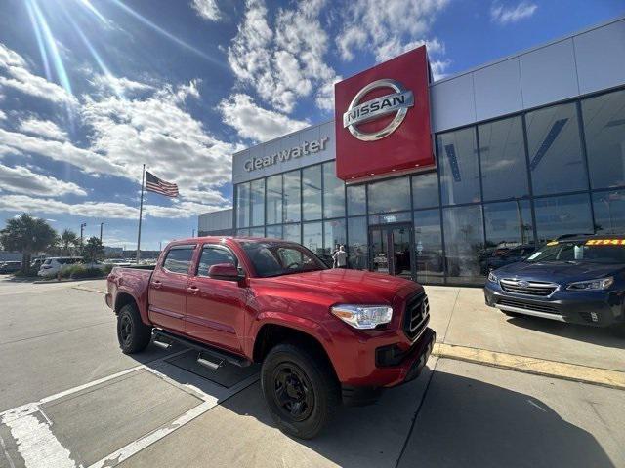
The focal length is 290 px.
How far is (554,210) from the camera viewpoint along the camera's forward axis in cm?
953

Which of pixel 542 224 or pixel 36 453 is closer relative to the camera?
pixel 36 453

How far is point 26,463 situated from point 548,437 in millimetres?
4142

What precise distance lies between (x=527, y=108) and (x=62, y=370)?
13.7 metres

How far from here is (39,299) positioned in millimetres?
10891

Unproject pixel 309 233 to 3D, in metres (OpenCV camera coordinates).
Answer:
(-0.17, -0.02, 14.86)

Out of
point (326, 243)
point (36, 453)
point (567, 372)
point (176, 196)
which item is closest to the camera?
point (36, 453)

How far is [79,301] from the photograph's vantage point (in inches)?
400

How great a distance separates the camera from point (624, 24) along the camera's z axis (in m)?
8.44

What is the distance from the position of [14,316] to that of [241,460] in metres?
9.20

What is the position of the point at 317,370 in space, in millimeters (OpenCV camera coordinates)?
(44, 1115, 2393)

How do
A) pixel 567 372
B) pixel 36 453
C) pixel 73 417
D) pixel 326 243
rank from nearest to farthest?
1. pixel 36 453
2. pixel 73 417
3. pixel 567 372
4. pixel 326 243

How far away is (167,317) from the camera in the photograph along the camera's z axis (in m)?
4.02

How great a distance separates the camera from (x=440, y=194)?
11.5 metres

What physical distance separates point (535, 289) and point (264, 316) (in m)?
4.70

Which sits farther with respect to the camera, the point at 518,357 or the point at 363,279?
the point at 518,357

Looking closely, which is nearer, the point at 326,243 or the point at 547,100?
the point at 547,100

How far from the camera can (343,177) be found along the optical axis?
13.1 meters

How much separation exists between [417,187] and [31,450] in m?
12.2

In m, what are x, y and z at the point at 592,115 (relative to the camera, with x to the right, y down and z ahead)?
(8.74, -3.71, 9.20)

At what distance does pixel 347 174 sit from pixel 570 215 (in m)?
7.75

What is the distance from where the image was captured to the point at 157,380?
3.70 meters

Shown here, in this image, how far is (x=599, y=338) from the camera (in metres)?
4.60
